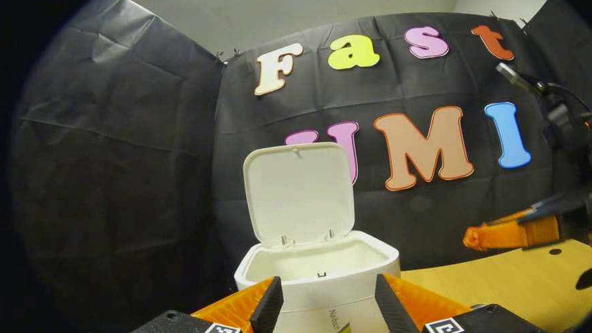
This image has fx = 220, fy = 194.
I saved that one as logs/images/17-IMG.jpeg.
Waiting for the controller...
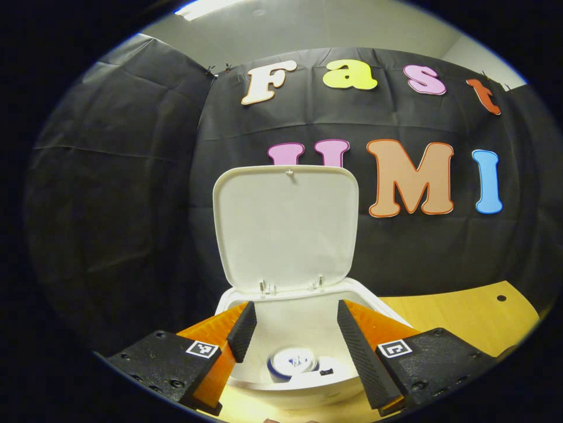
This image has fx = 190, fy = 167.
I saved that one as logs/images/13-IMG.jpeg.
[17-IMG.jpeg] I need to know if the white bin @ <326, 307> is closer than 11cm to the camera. no
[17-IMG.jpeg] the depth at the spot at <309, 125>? It's 79.4cm away.
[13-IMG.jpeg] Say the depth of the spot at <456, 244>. About 42.8cm from the camera.
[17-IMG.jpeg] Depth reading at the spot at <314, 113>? Its depth is about 79.2cm.
